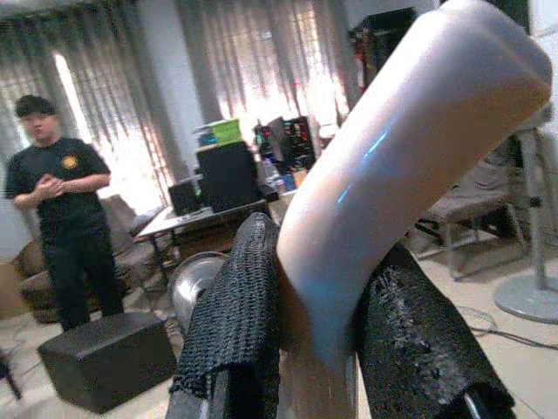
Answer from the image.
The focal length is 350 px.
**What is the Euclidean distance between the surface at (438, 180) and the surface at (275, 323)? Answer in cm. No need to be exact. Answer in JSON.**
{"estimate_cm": 4}

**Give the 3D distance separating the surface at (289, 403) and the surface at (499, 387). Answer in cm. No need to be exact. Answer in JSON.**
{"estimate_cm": 5}

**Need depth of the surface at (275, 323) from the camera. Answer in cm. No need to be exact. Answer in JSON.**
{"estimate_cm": 6}

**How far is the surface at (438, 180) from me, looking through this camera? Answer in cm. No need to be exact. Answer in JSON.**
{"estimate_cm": 7}

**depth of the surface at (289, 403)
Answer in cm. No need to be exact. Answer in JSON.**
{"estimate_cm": 9}

